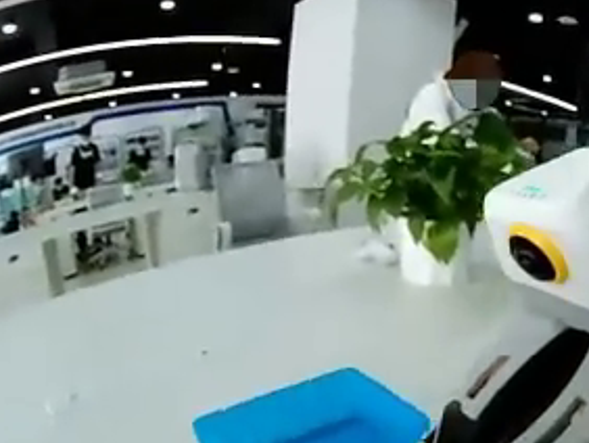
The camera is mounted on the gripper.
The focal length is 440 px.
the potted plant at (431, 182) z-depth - 707 mm
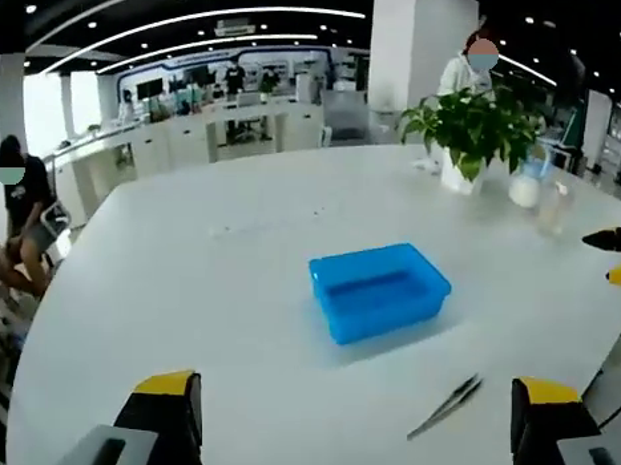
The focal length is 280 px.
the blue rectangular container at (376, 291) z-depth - 412 mm
